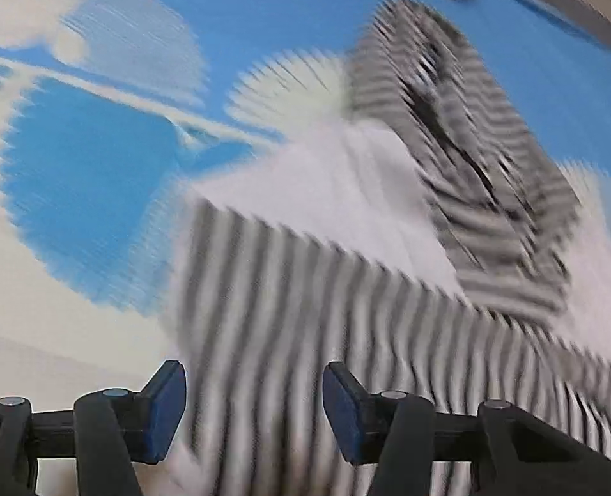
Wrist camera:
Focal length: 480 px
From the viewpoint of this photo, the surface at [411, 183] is 0.324 m away.
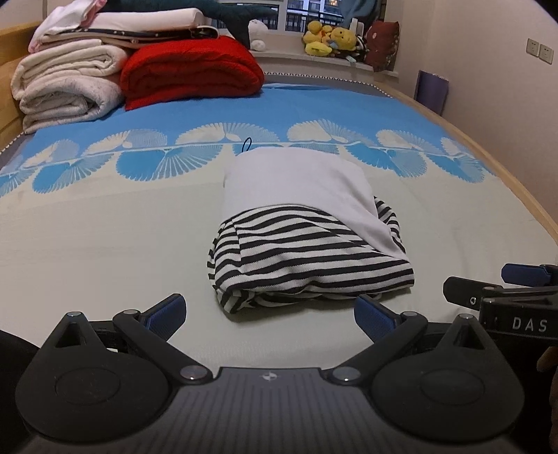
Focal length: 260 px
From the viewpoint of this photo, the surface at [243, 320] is 0.301 m away.
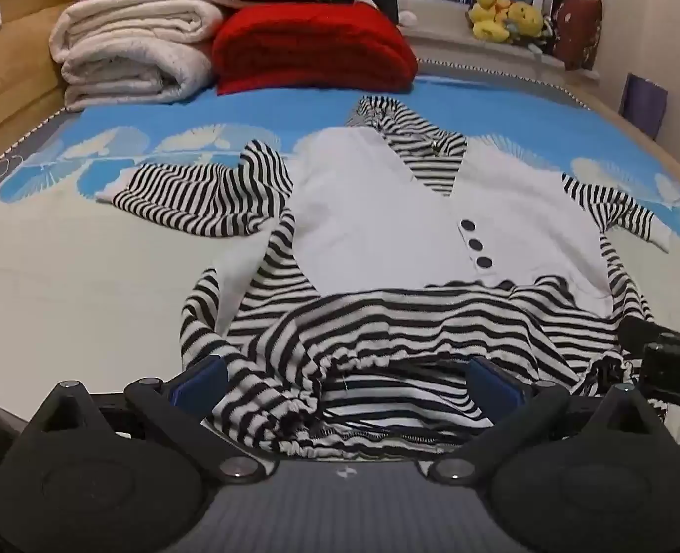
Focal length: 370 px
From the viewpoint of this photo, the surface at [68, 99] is 0.895 m away.
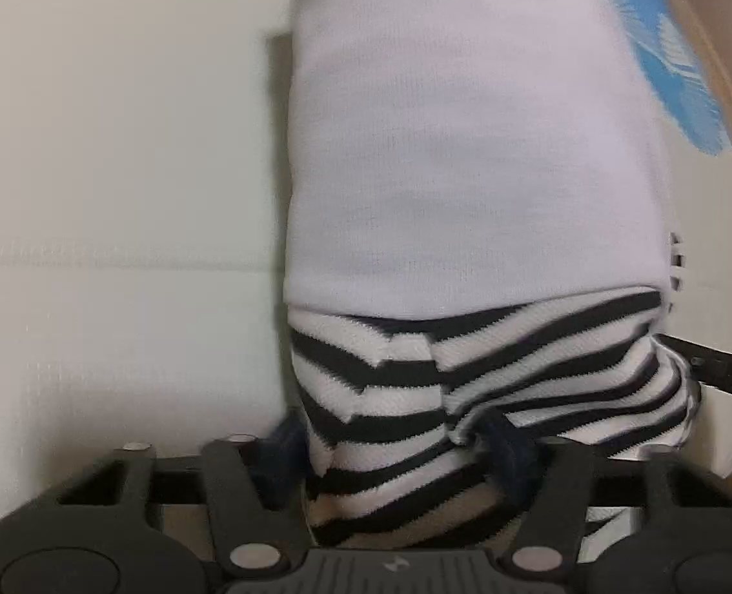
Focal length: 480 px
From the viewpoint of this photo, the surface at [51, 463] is 0.123 m away.
